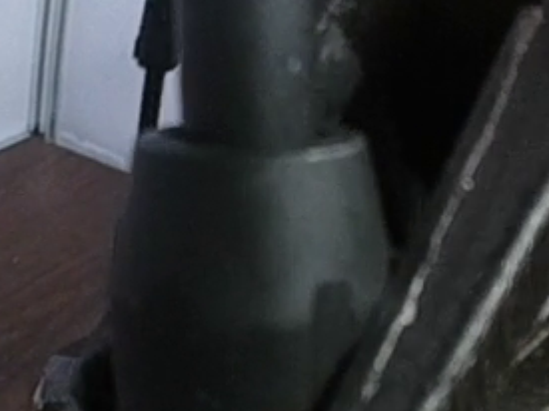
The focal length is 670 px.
[request] Depth order question: does the point at (476, 408) come after the point at (62, 286) going away from the camera?
[reply] No.
[request] Depth order question: does the point at (10, 220) come after the point at (382, 360) going away from the camera?
[reply] Yes.
[request] Depth order question: does the point at (42, 376) come after the point at (76, 144) going away from the camera?
[reply] No.
[request] From where this photo was taken, how far away is the point at (314, 60)? Tell me briefly.
[reply] It's about 4.8 cm away.
[request] The point at (476, 408) from the point at (76, 144), distance? Tell me briefly.
[reply] Roughly 82.4 cm.
[request] Taking depth into account, what's the distance between the point at (382, 360) and the point at (42, 376)? Tell me briefly.
[reply] It's about 44.5 cm.
